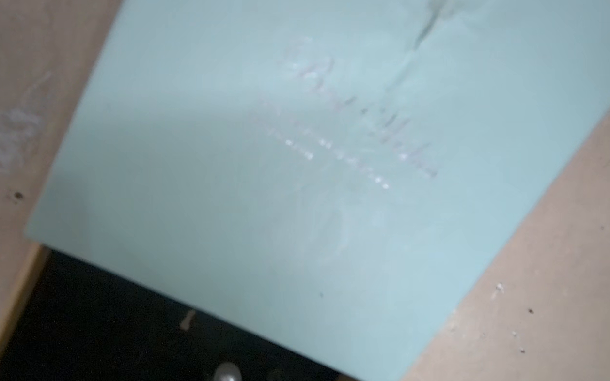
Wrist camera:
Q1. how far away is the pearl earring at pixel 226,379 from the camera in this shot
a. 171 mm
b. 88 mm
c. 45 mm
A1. b

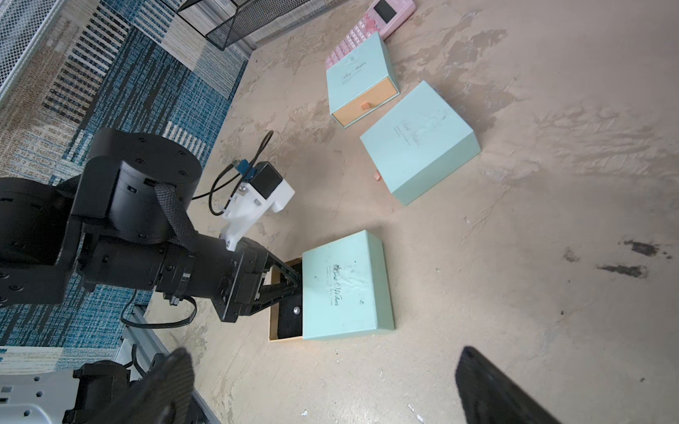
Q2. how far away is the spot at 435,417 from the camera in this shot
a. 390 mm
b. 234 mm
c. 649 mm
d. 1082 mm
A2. b

